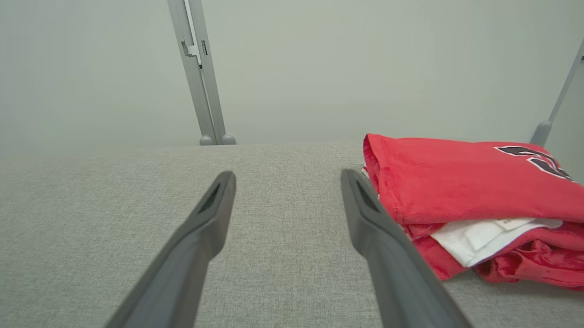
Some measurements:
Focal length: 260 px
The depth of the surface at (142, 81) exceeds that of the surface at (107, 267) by 454 millimetres.
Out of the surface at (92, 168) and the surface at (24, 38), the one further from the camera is the surface at (24, 38).
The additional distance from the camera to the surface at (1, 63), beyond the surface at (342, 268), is 417 millimetres.
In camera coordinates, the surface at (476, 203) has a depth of 209 millimetres.
